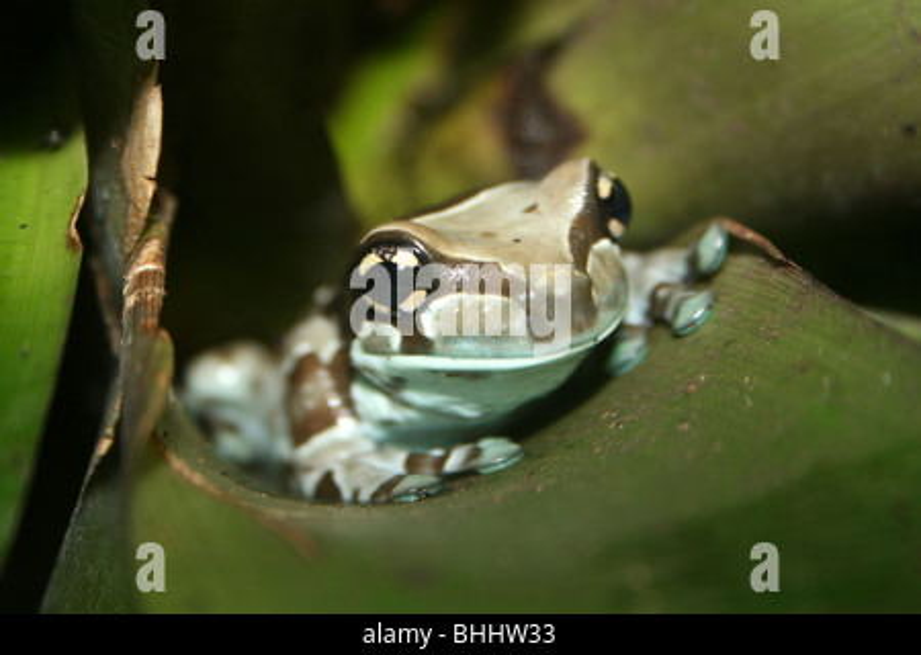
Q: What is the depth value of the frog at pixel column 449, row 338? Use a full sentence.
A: The frog at pixel column 449, row 338 lies at roughly 10.0 centimeters from the camera.
